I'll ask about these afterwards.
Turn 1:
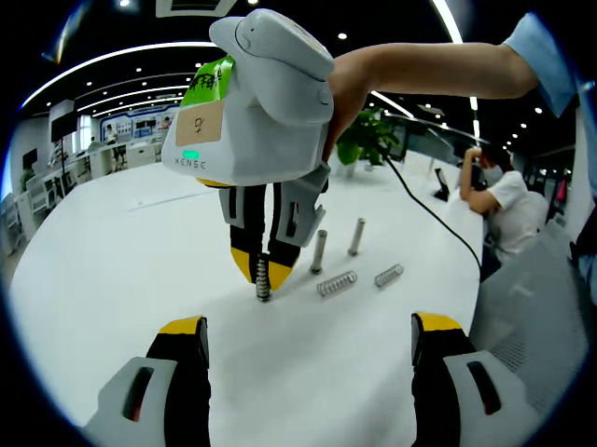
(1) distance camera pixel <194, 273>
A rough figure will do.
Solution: 22 centimeters
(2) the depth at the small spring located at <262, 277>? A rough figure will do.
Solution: 18 centimeters
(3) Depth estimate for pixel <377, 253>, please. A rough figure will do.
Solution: 31 centimeters
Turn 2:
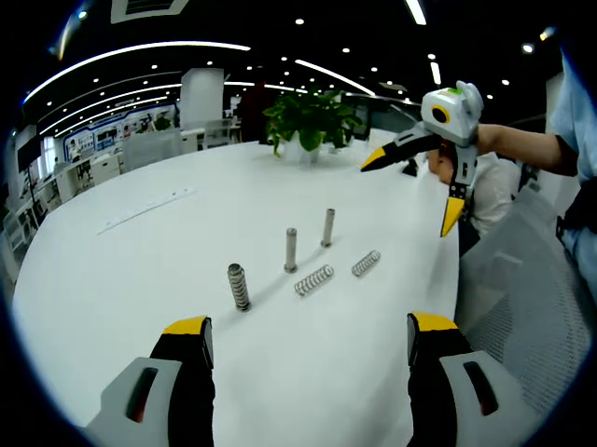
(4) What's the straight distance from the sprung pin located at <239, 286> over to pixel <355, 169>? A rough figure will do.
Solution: 67 centimeters
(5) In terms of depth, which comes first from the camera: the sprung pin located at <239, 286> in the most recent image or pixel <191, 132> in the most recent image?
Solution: the sprung pin located at <239, 286> in the most recent image
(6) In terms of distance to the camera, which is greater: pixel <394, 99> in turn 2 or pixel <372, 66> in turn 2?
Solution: pixel <394, 99> in turn 2
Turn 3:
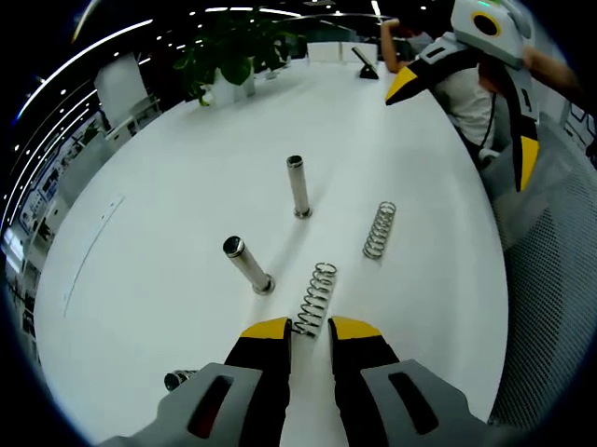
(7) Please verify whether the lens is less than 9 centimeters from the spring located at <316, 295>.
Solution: no
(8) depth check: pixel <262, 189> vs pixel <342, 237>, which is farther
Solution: pixel <262, 189>
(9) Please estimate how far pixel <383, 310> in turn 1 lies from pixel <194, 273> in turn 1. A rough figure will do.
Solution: 24 centimeters
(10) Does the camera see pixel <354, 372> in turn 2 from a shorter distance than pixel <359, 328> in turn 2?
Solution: yes
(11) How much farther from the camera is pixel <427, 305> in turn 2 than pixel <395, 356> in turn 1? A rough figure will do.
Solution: 5 centimeters
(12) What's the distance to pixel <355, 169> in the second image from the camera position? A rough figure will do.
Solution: 73 centimeters
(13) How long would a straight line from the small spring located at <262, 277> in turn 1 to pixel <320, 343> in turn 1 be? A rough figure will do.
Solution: 9 centimeters
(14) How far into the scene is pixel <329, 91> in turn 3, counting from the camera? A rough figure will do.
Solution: 43 centimeters
